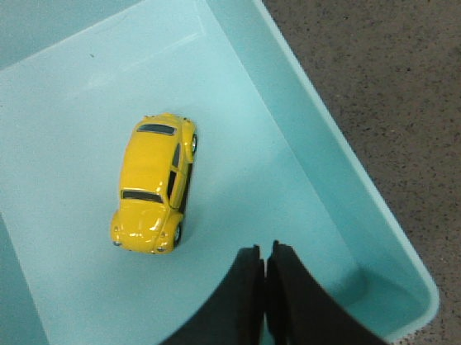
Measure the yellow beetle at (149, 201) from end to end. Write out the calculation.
True size ≈ 10.2 cm
Endpoints: (141, 252), (166, 113)
Apparent size = sqrt((166 - 141)^2 + (252 - 113)^2) = 141 px
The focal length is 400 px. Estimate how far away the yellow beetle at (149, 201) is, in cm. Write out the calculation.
Distance from the camera = focal length * true size / apparent size = 400 * 10.2 / 141 = 28.9 cm
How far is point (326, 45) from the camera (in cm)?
33.7
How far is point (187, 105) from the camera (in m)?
0.324
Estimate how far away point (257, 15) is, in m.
0.241
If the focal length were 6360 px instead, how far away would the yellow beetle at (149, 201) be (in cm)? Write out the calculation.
Distance from the camera = focal length * true size / apparent size = 6360 * 10.2 / 141 = 460.1 cm
